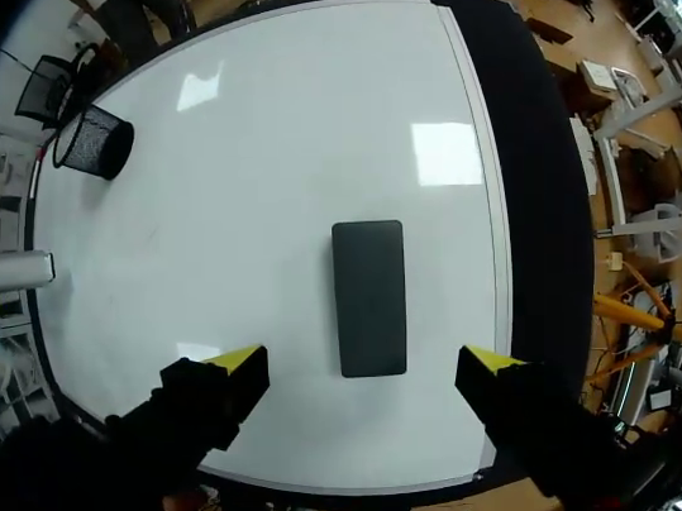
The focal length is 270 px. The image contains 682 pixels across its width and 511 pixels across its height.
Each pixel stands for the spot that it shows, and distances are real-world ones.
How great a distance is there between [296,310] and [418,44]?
0.289 metres

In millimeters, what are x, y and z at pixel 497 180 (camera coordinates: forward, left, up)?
(198, -137, 66)

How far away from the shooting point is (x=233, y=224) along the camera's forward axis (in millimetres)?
224

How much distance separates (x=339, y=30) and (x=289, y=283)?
26.9 cm

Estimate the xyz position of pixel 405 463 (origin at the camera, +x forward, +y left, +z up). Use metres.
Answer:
(0.209, -0.063, -0.217)

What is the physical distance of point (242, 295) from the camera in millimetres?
224

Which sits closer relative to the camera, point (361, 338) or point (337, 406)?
point (361, 338)

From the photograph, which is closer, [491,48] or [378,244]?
[378,244]

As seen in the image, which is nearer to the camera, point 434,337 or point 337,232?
point 337,232

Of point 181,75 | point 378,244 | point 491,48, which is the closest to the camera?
point 378,244

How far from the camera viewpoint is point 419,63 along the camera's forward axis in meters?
0.205

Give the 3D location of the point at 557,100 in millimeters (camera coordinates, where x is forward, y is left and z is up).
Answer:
(189, -244, 180)

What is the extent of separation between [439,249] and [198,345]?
24.6 centimetres

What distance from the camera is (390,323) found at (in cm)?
17.1

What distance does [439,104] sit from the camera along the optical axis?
203mm

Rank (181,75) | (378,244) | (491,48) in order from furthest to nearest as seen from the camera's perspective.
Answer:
(181,75), (491,48), (378,244)

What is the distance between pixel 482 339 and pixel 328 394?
14.5cm

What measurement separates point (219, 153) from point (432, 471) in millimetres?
396

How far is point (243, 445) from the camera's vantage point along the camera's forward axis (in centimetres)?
22.9

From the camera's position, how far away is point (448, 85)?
202 mm

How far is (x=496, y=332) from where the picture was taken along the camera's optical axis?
0.654 feet

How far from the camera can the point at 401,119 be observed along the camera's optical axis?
0.207 meters

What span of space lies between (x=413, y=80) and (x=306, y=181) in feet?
0.462
